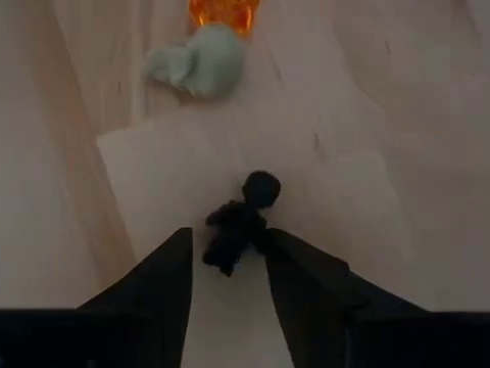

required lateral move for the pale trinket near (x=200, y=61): left
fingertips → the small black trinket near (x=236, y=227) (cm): 0.6
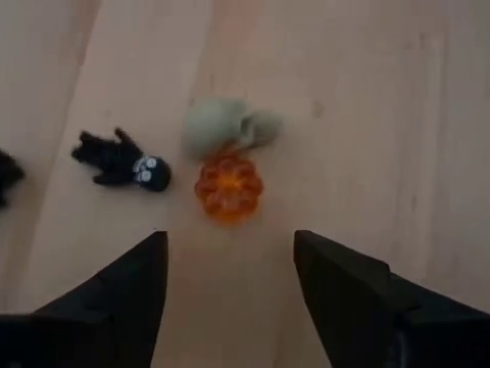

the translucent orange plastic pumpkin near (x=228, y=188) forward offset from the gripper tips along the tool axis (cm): 1.2
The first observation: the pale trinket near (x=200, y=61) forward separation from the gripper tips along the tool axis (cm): 1.5
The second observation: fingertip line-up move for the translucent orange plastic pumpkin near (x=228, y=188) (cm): left 0.3, up 1.5
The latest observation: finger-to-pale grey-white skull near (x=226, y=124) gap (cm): 4.0
